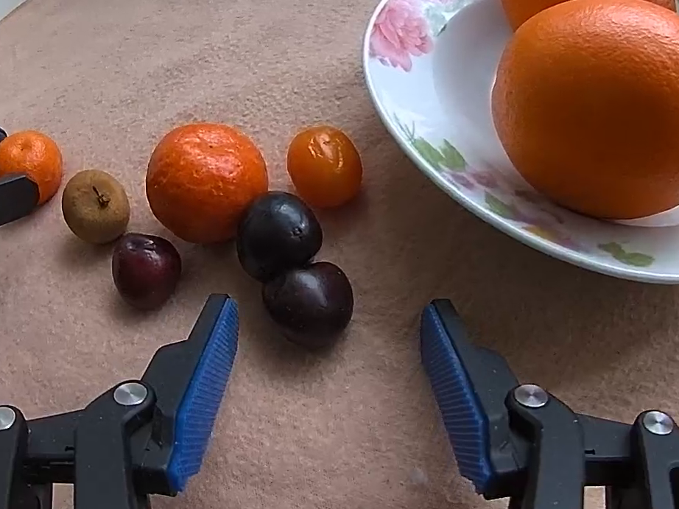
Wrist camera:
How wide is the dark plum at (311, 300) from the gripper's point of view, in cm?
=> 2.2 centimeters.
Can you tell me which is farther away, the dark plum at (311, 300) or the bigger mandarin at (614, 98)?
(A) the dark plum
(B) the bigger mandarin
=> A
